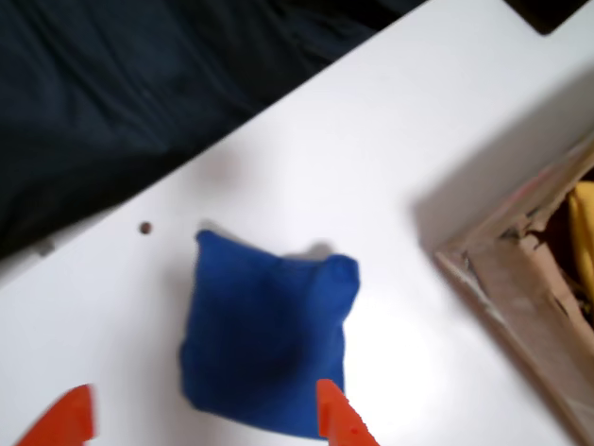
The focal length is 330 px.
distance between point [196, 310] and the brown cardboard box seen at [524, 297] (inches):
5.9
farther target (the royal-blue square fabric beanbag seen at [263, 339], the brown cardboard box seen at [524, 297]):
royal-blue square fabric beanbag
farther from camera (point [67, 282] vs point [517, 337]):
point [67, 282]
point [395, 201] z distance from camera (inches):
7.6
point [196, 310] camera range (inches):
6.8
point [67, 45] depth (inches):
8.5
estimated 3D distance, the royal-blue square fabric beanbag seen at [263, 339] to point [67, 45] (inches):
9.0
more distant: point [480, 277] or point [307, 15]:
point [307, 15]
